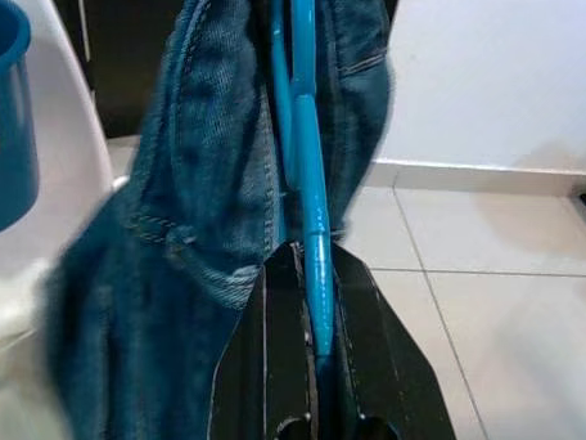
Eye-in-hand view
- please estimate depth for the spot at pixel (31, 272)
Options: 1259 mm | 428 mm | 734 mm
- 734 mm
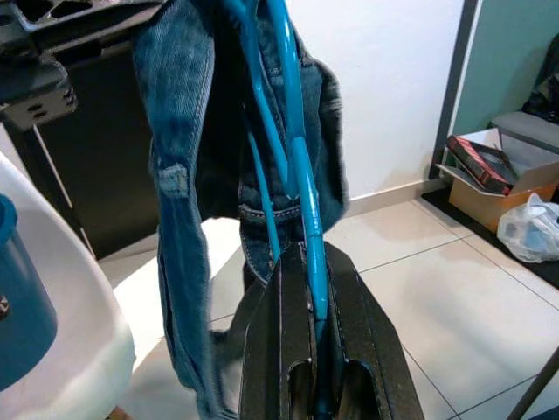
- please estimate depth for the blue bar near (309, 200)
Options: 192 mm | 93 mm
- 93 mm
